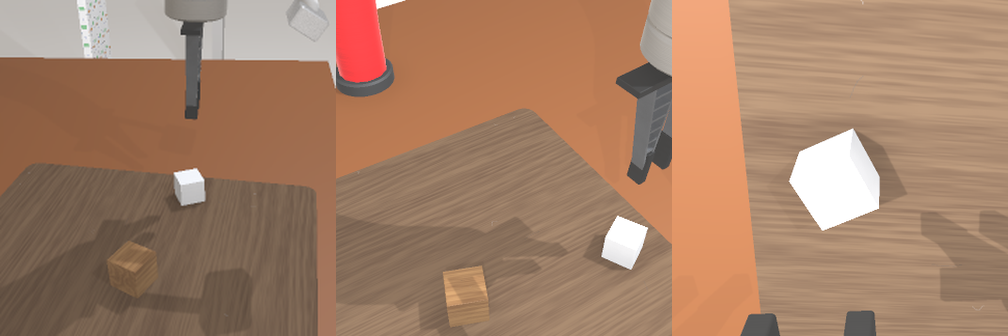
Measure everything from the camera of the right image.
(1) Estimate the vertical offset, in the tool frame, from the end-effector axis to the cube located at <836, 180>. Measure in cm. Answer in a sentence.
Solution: Jog 0.6 centimeters up.
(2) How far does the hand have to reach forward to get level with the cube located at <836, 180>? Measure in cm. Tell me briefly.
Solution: Still 9.8 centimeters.
